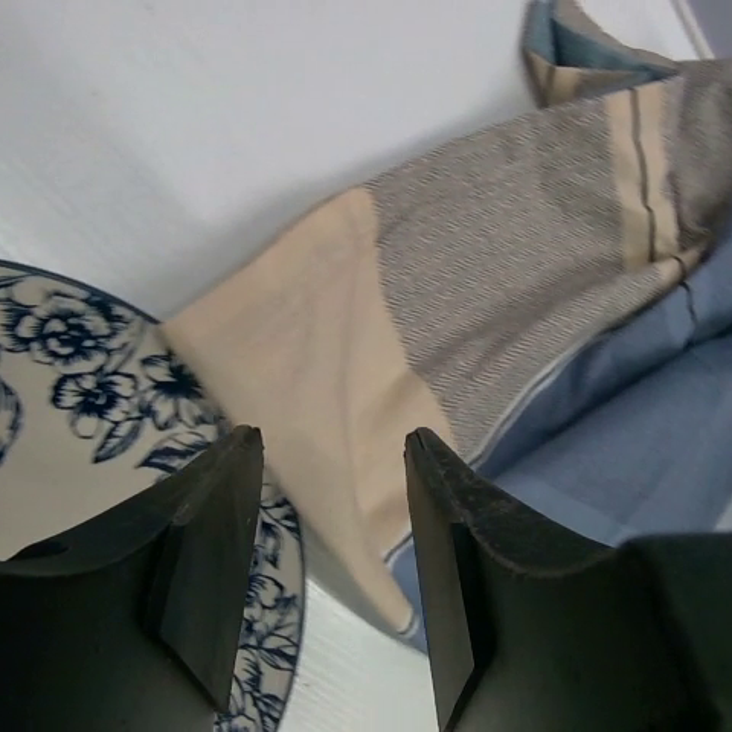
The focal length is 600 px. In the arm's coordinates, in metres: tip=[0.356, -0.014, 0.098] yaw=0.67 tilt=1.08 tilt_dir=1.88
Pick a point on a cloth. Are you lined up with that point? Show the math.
Cloth: pixel (511, 296)
Going straight down, the gripper lands at: (221, 434)
Offset right in the image ≈ 0.146 m
Offset up in the image ≈ 0.065 m
Image right, in the arm's axes = (cos(yaw), sin(yaw)) = (cos(0.67), sin(0.67)) = (0.784, 0.621)
Image up, in the arm's axes = (-sin(yaw), cos(yaw)) = (-0.621, 0.784)
Move = offset right * image right + offset up * image up = 0.146 * (0.784, 0.621) + 0.065 * (-0.621, 0.784) = (0.074, 0.142) m
New position = tip + move = (0.356, -0.014) + (0.074, 0.142) = (0.430, 0.128) m
Distance to move = sqrt(0.074^2 + 0.142^2) = 0.160 m
Lined up (within 0.02 m)? 0.160 >= 0.02, so no
